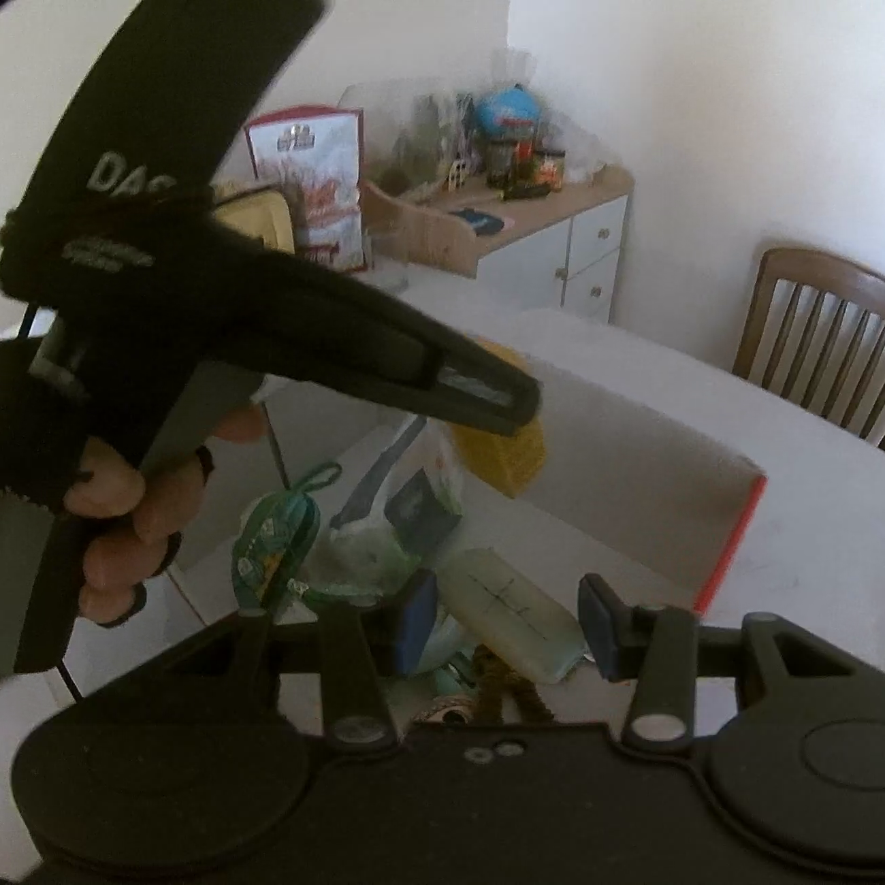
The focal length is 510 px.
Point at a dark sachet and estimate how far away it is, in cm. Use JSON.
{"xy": [424, 510], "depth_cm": 29.7}
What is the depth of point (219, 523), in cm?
29.1
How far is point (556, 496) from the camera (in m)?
0.321
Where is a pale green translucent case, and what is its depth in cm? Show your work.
Pixel: (515, 606)
Opposite edges: (483, 644), (534, 583)
Size in the image = √((534 - 483)² + (644 - 583)²) = 80 px
True size ≈ 2.2 cm
Depth = focal length × true size / size in the image = 510 × 2.2 / 80 = 14.0 cm
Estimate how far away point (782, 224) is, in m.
0.847
